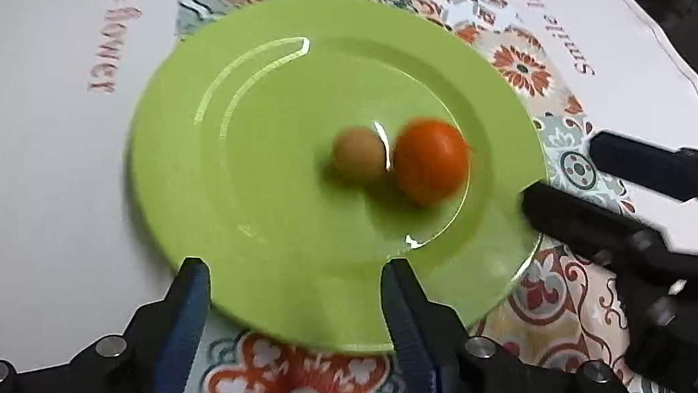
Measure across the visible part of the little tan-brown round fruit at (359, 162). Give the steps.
Physical span ≈ 2.8 cm
Edges: (359, 126), (359, 184)
Span in the image = 184 − 126 = 58 px
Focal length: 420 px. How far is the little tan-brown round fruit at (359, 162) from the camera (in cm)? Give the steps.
Distance from the camera = focal length × physical span ÷ span in the image = 420 × 2.8 ÷ 58 = 20.3 cm
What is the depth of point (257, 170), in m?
0.206
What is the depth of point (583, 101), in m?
0.269
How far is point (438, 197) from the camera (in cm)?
18.3
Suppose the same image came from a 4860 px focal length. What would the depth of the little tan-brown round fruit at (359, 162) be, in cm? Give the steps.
Distance from the camera = focal length × physical span ÷ span in the image = 4860 × 2.8 ÷ 58 = 234.6 cm
